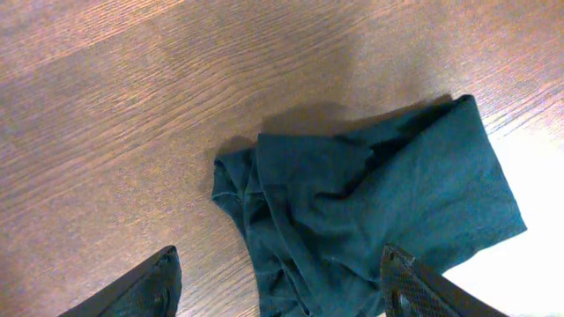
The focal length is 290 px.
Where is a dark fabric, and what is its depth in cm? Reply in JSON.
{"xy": [398, 183], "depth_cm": 26.5}
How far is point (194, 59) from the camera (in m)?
0.268
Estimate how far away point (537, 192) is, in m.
0.325
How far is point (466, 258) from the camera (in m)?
0.285
